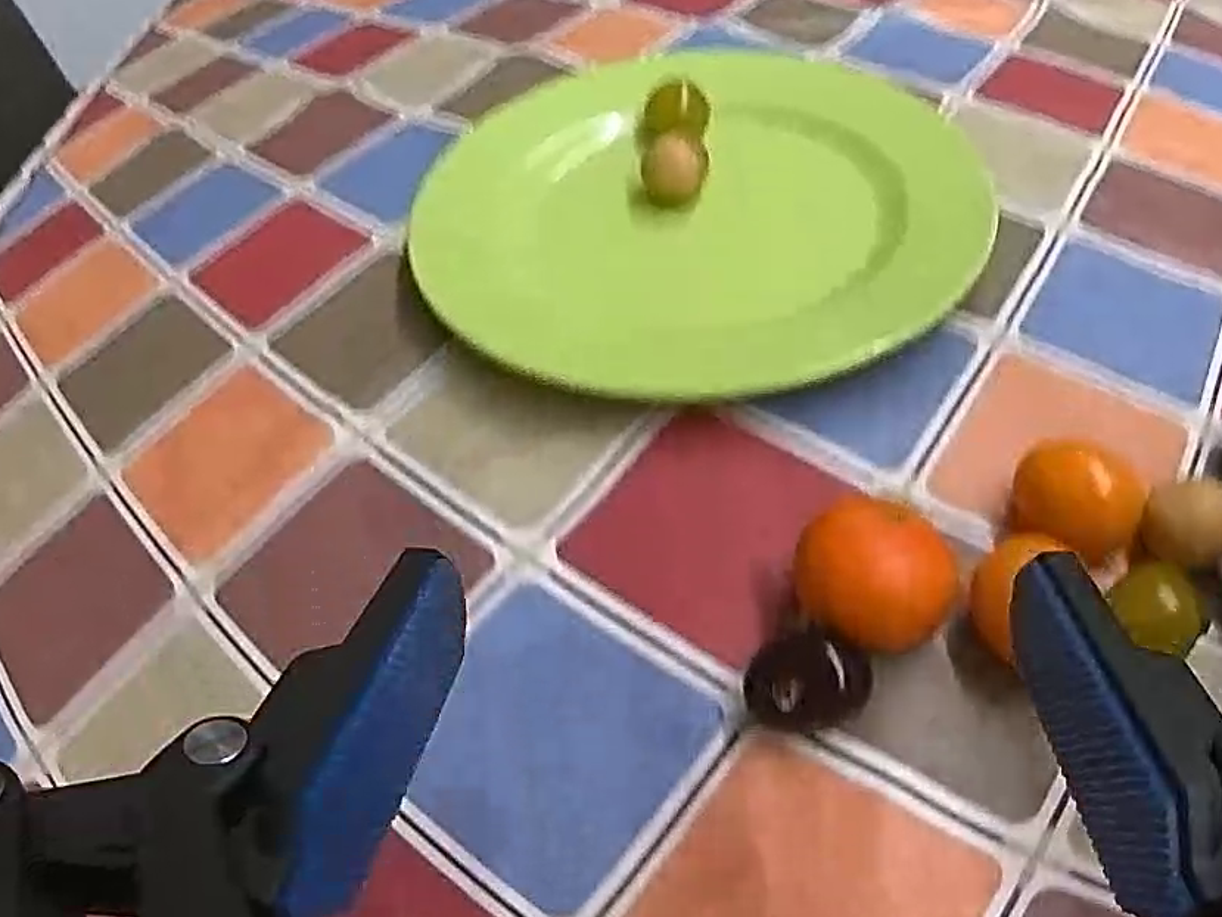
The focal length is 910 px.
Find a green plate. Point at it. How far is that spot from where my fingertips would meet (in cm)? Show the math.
Where the fingertips would meet: at (735, 563), depth ≈ 13.1 cm
Green plate: at (833, 233), depth ≈ 33.8 cm
Forward = object depth − fingertip depth = 33.8 − 13.1 = 20.7 cm
Right of the fingertips ≈ 3.6 cm
Down from the fingertips ≈ -7.0 cm
Straight-line distance = √(forward² + right² + down²) = √(20.7² + 3.6² + (-7.0)²) = 22.1 cm
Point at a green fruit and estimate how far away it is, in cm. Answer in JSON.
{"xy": [1153, 599], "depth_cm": 19.9}
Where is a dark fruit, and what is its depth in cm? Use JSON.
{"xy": [808, 678], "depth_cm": 19.2}
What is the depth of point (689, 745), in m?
0.201
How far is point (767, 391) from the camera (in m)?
0.260
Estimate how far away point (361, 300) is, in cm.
32.8
